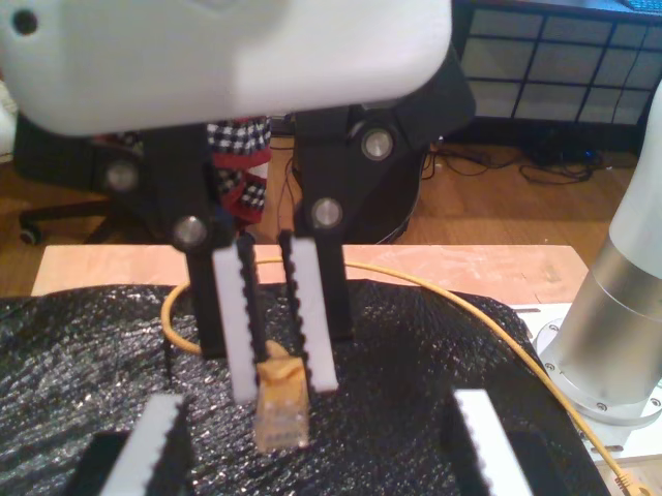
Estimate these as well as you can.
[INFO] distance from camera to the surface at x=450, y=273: 682mm
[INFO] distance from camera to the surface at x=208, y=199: 138mm
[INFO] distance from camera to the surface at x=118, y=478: 103mm
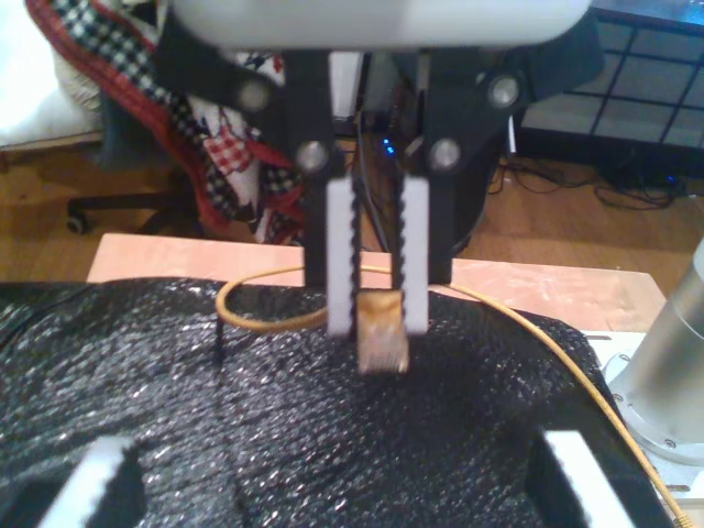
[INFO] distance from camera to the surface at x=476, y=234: 1984mm
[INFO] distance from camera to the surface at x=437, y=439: 438mm
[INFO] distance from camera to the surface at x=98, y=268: 633mm
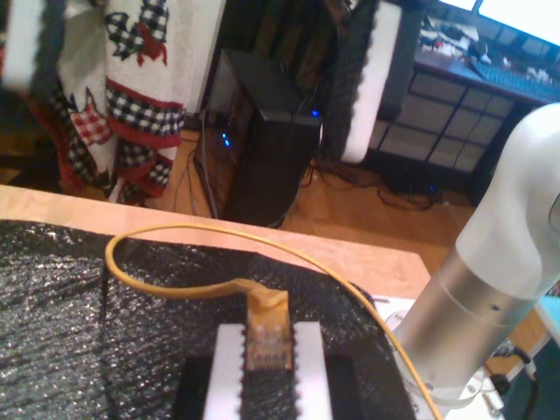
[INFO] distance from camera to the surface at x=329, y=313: 503mm
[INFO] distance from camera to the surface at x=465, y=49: 1928mm
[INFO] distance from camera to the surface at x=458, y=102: 2335mm
